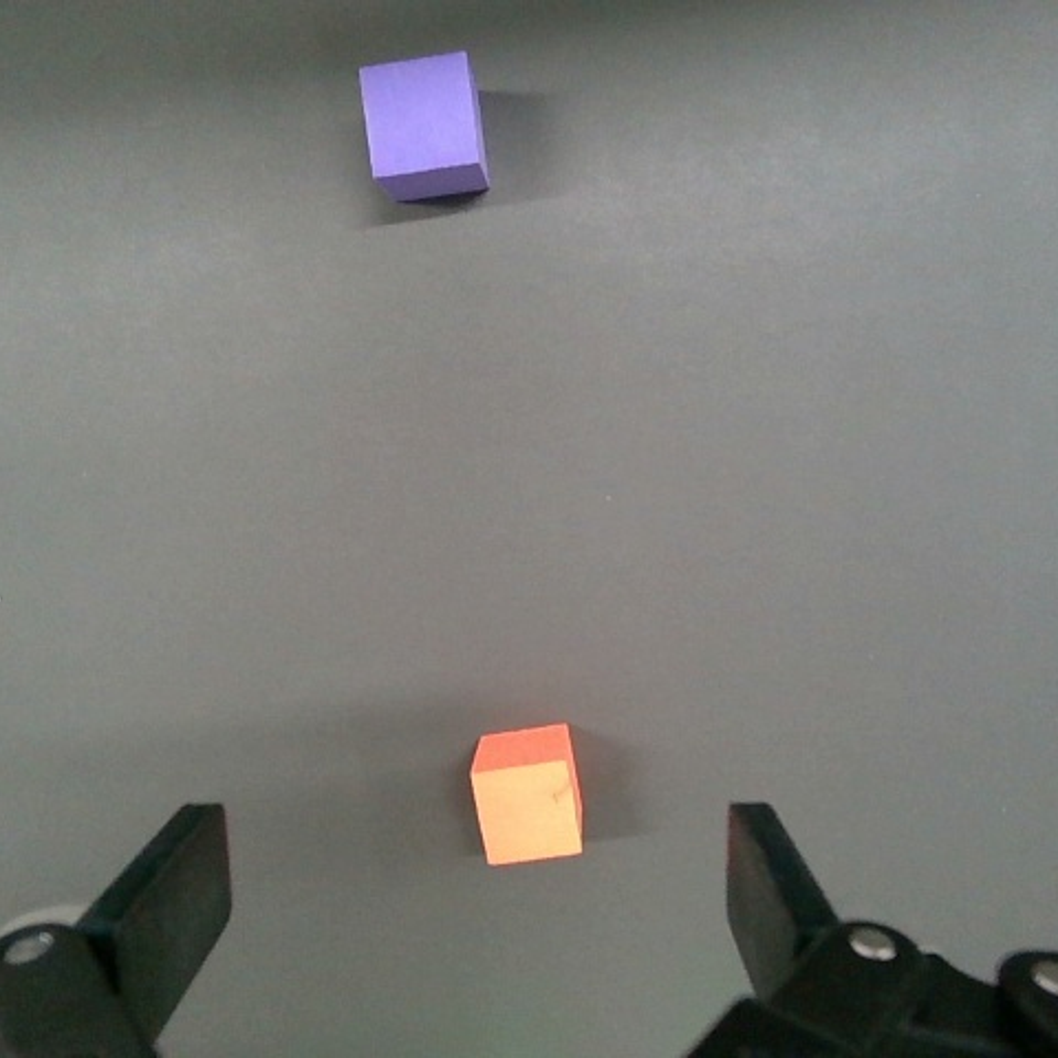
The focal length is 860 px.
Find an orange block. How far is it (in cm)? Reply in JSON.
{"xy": [527, 794], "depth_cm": 52.8}
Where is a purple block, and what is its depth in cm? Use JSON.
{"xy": [419, 124], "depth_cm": 47.1}
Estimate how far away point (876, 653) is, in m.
0.559
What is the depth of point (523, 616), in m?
0.570
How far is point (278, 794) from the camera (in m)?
0.603
